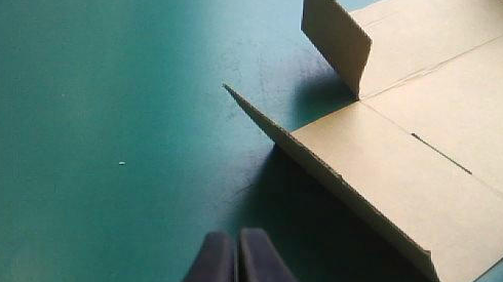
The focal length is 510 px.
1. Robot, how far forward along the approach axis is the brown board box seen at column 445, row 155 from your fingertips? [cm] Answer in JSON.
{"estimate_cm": 27.7}
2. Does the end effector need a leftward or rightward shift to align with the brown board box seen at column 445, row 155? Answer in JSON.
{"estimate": "right"}
